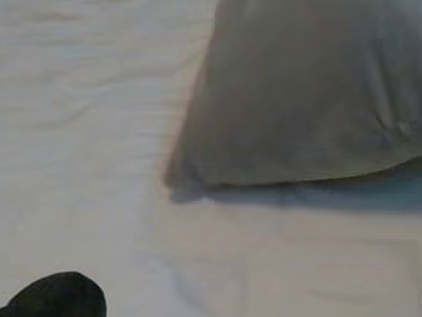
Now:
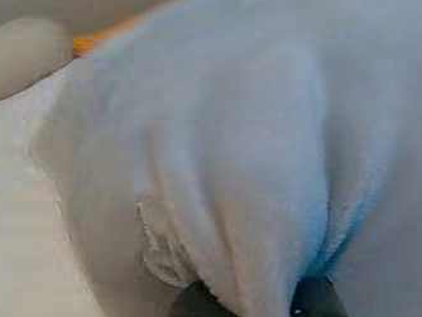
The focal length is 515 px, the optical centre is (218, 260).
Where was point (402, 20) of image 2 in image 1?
out of view
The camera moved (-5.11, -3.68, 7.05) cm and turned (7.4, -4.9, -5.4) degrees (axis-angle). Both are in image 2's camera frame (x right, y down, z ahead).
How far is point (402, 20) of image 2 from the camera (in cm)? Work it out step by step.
In image 1: out of view, so can't triangulate
Estimated depth ≈ 14.0 cm
